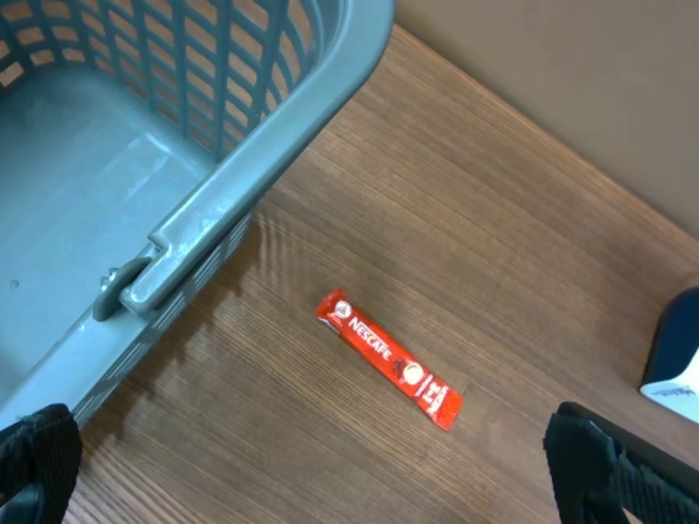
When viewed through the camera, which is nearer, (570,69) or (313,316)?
(313,316)

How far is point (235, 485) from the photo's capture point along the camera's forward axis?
378 mm

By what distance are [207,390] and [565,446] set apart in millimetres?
348

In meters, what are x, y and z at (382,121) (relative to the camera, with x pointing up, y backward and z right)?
(0.146, -0.497, 0.033)

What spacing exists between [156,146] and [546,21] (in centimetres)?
37.2

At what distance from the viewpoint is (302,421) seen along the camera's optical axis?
0.402m

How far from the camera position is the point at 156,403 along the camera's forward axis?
0.380 metres

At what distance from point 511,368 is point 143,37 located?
1.362 ft

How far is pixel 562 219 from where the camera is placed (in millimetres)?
513

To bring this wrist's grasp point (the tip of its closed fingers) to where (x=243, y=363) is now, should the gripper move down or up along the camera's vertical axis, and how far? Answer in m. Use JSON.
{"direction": "down", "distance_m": 0.054}

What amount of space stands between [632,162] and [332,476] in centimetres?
43.5

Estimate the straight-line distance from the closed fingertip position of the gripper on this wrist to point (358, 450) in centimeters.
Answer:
33.7

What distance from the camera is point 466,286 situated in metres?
0.469

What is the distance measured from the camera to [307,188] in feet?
1.506

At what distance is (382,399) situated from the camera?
42.2cm

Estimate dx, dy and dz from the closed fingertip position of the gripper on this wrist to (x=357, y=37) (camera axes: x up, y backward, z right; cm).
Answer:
(10.9, -6.4, 1.0)

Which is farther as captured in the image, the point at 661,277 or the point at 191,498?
the point at 661,277

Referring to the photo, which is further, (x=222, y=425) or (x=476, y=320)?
(x=476, y=320)

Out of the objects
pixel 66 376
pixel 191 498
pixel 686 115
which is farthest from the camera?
pixel 686 115

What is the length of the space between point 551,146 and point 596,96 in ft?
0.233

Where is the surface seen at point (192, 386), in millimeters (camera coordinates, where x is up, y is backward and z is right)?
(-105, -390, -132)

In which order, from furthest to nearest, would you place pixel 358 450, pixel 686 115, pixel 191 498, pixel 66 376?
pixel 686 115 > pixel 358 450 > pixel 191 498 > pixel 66 376

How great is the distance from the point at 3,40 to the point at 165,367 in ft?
0.951

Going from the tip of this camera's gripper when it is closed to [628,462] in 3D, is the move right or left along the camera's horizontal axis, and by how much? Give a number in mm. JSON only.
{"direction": "right", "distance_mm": 50}

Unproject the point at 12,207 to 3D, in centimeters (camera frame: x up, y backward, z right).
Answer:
(4.6, -37.2, -28.1)

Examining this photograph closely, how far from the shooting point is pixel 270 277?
429 mm

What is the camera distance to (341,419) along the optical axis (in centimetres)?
41.0
